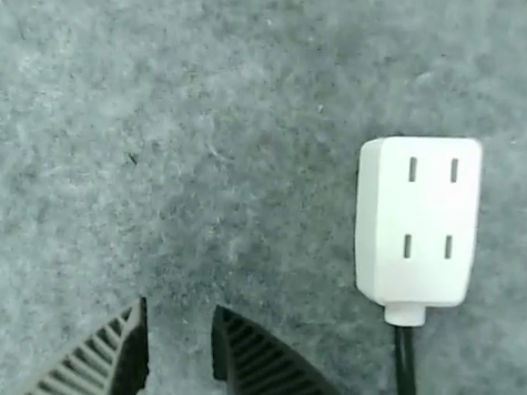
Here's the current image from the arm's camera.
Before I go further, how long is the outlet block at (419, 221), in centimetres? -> 4 cm
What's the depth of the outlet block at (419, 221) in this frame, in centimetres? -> 13 cm
